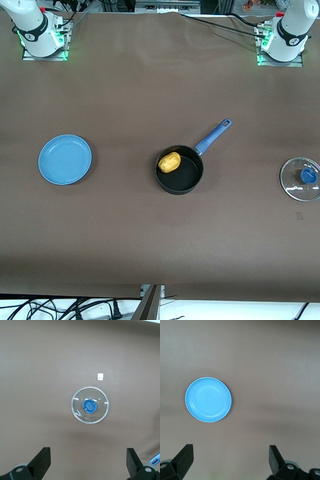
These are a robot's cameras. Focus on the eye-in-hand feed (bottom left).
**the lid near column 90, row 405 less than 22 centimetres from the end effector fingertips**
No.

